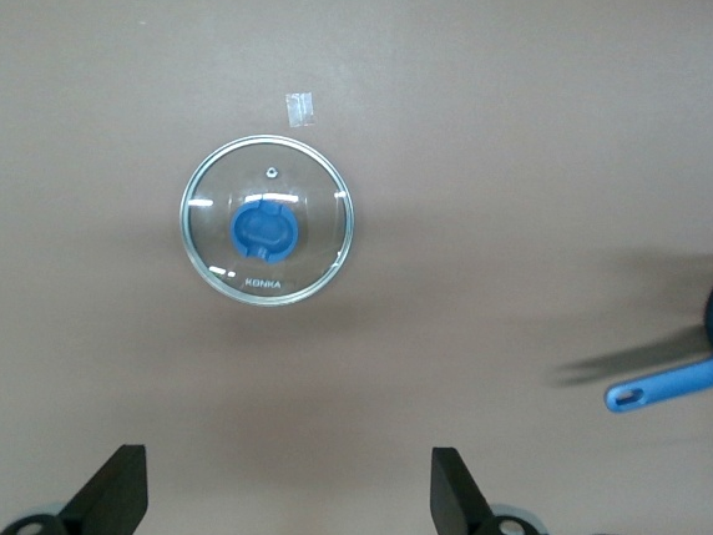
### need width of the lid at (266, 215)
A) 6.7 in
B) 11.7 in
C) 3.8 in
A

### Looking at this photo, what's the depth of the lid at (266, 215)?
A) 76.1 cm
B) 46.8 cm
B

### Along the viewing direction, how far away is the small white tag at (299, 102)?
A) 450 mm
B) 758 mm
A

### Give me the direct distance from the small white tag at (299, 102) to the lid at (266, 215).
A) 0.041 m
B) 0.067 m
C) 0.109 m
C

